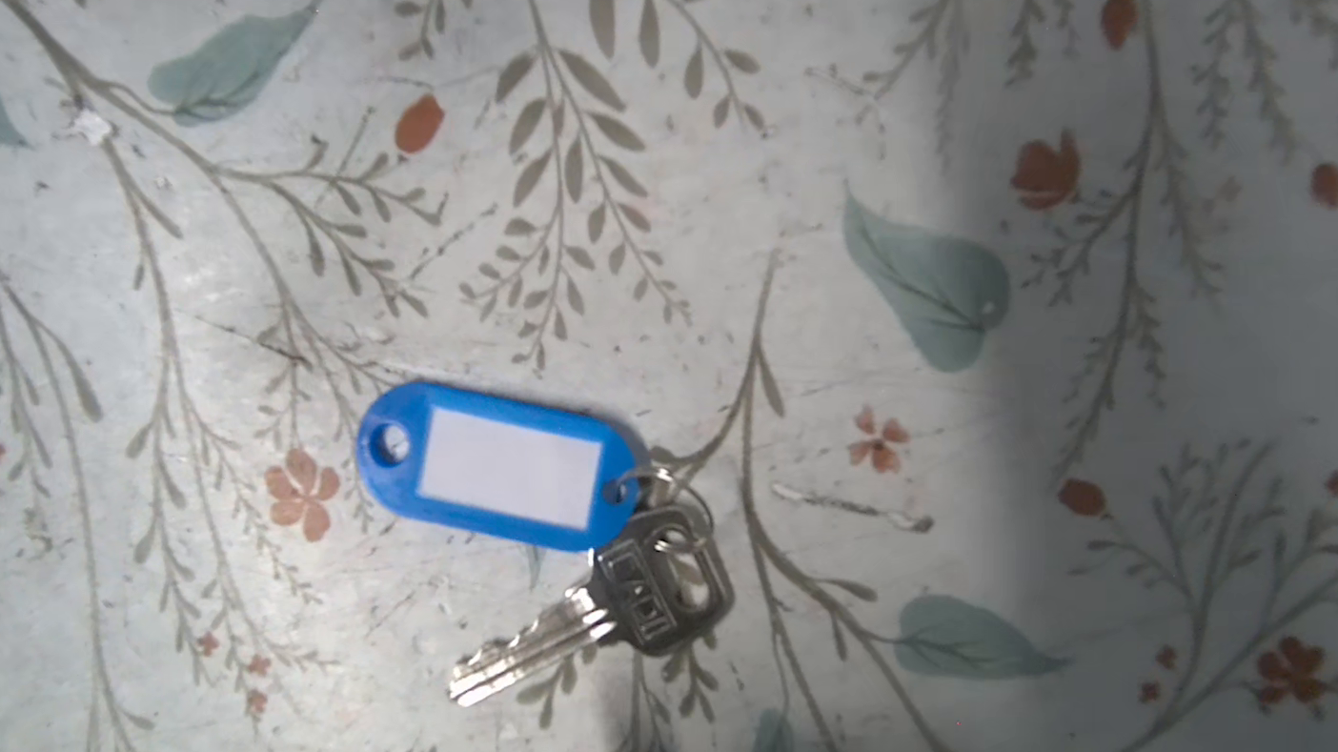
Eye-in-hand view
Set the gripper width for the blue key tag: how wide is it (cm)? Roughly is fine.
approximately 2 cm
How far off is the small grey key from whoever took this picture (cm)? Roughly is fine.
approximately 12 cm
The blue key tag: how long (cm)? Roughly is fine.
approximately 5 cm
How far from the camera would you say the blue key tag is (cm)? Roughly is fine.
approximately 11 cm
